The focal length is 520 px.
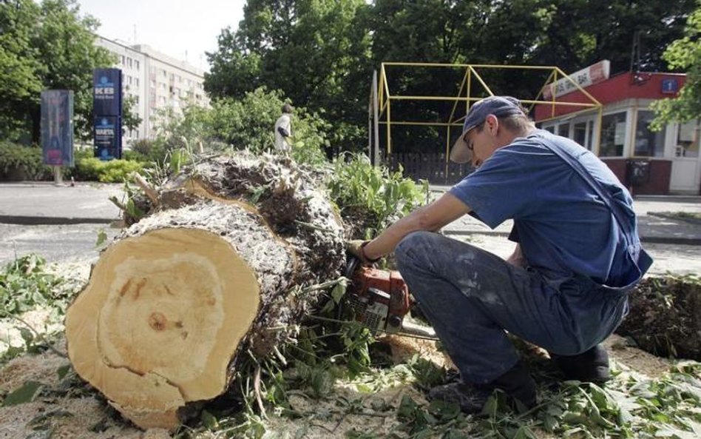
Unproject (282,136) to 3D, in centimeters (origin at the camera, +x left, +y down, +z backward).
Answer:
(108, -130, -824)

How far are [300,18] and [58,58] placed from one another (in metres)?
13.4

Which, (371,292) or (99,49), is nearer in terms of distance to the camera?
(371,292)

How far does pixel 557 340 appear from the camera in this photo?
1.98 metres

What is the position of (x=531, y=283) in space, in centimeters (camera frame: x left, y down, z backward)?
(-69, 25, -200)

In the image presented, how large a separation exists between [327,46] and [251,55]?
177 inches

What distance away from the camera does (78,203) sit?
1012 cm

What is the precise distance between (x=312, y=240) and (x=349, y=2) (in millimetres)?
33038

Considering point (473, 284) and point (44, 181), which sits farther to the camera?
point (44, 181)

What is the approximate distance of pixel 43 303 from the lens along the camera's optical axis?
3416 mm

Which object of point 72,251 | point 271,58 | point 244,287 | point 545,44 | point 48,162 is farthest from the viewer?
point 271,58

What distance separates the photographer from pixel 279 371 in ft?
7.30

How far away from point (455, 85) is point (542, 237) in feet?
89.3

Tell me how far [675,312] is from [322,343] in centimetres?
203

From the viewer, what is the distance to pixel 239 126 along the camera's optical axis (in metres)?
12.2

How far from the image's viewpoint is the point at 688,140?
15.8 m

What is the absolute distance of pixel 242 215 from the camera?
2.19 metres

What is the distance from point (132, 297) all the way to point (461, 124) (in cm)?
1770

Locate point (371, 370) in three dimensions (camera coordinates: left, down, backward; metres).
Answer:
(-0.10, 0.73, -2.52)

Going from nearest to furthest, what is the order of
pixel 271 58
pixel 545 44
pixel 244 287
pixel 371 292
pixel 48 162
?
1. pixel 244 287
2. pixel 371 292
3. pixel 48 162
4. pixel 545 44
5. pixel 271 58

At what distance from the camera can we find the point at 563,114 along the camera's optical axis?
19.2 meters

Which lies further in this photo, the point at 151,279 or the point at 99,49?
the point at 99,49

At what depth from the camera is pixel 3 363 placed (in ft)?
8.32
